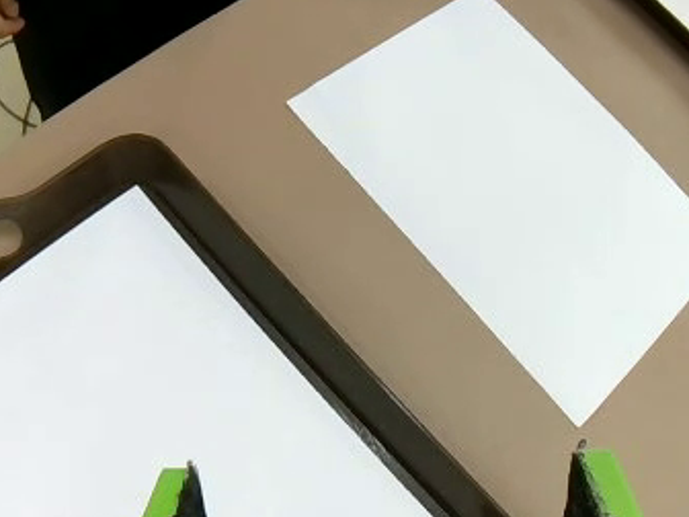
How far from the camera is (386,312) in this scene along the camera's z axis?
1.517 ft

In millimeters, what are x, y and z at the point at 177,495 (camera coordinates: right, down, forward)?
(-30, 42, 124)

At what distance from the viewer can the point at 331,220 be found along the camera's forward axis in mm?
478

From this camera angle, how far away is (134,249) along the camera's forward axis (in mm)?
443

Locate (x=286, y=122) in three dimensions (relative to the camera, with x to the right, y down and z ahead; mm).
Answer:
(-40, -94, 500)

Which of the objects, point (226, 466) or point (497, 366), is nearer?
point (226, 466)

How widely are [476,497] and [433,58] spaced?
1.054 ft

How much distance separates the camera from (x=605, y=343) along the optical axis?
485mm

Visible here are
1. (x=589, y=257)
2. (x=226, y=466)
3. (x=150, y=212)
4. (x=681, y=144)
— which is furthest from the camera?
(x=681, y=144)

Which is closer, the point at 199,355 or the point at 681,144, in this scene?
the point at 199,355

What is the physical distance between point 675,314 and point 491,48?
0.822ft

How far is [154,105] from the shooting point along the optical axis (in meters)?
0.484

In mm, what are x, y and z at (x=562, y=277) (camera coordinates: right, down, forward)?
(151, 13, 497)

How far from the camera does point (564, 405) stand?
1.517 feet

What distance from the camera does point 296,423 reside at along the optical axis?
42.3 centimetres

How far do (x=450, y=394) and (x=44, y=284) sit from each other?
0.259 m

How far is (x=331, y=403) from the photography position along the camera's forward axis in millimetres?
431

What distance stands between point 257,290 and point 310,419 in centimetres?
8.4

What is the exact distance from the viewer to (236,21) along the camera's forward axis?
0.524 meters

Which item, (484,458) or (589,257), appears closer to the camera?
(484,458)

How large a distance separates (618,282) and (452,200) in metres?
0.135

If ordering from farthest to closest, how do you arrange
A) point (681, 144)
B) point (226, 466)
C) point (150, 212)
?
point (681, 144), point (150, 212), point (226, 466)

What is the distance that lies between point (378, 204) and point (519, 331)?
0.126 metres
